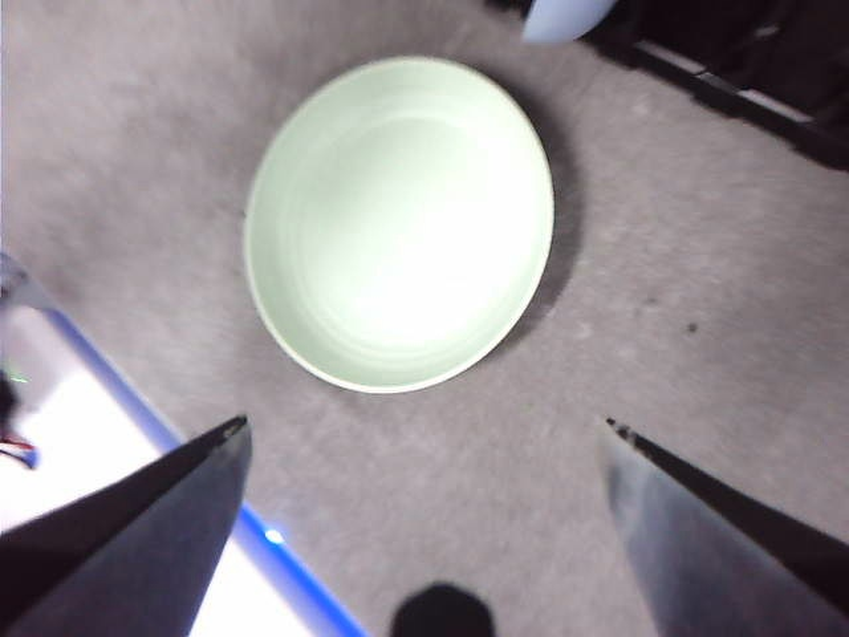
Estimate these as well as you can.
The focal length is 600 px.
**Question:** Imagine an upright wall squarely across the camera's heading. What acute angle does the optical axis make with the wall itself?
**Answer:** Approx. 22 degrees

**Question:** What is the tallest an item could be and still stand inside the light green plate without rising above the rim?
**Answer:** Approx. 0.026 metres

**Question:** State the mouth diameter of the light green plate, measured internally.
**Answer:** Approx. 0.187 metres

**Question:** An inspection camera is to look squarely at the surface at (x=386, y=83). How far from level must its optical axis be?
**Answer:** Approx. 55 degrees

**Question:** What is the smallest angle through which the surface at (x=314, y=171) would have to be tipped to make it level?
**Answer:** Approx. 32 degrees

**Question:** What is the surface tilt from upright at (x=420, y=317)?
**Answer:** Approx. 89 degrees

